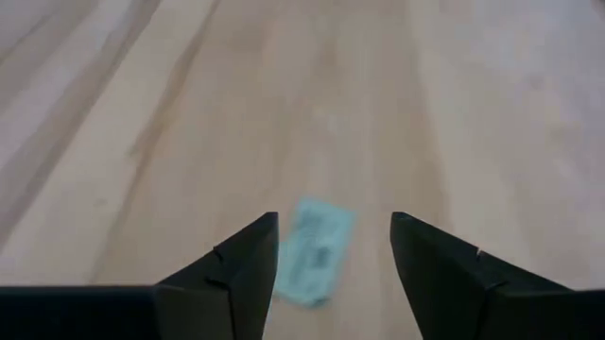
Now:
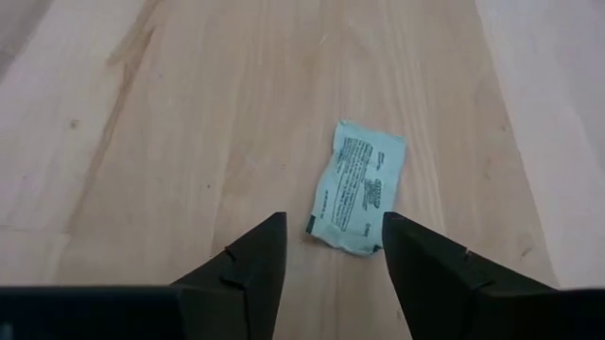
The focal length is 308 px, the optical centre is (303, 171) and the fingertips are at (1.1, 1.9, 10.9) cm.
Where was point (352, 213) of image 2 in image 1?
[303, 273]
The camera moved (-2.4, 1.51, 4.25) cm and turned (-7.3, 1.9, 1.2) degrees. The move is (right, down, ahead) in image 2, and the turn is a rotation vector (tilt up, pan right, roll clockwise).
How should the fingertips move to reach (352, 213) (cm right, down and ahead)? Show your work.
In image 1: (303, 273)
Lens distortion: small
With the camera's turn undone = (303, 273) rotated by (7.3, -1.9, -1.2) degrees = (295, 231)
Disparity in x = 295 − 352 = -57 px
Pixels from centre = 295 − 303 = -8 px
Depth = (focal length × move right − pixels from centre × move ahead) ÷ disparity = (308 × (-2.4) − (-8) × 4.25) ÷ (-57) = (-739.2 − (-34)) ÷ (-57) = -705.2 ÷ (-57) = 12.4 cm
Right of the camera = (x − centre x) × depth ÷ focal length = (352 − 303) × 12.4 ÷ 308 = 2.0 cm
Down from the camera = (y − centre y) × depth ÷ focal length = (213 − 171) × 12.4 ÷ 308 = 1.7 cm
Offset = (right, down, depth) − fingertips = (2.0, 1.7, 12.4) − (1.1, 1.9, 10.9) = (0.9, -0.2, 1.5) cm
Between the fingers? maybe
